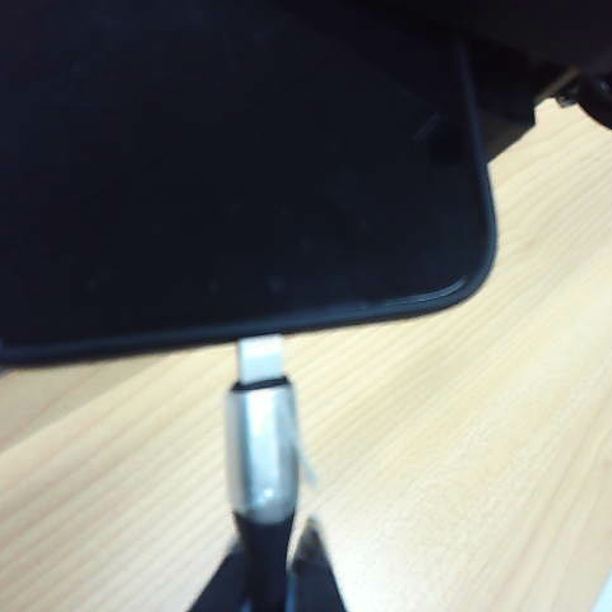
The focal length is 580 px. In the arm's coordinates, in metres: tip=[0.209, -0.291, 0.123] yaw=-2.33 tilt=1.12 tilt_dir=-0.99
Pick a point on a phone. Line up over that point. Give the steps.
Phone: at (153, 175)
Going straight down, the gripper lands at: (161, 592)
Offset right in the image: about -0.034 m
Offset up in the image: about 0.037 m
Image right, in the arm's axes = (cos(yaw), sin(yaw)) = (cos(-2.33), sin(-2.33)) = (-0.688, -0.725)
Image up, in the arm's axes = (-sin(yaw), cos(yaw)) = (0.725, -0.688)
Move = offset right * image right + offset up * image up = -0.034 * (-0.688, -0.725) + 0.037 * (0.725, -0.688) = (0.050, -0.001) m
Target = tip + move = (0.209, -0.291) + (0.050, -0.001) = (0.259, -0.292) m
Length of the move = sqrt(0.050^2 + (-0.001)^2) = 0.050 m
Lined up to begin with (within 0.02 m)? 0.050 >= 0.02, so no
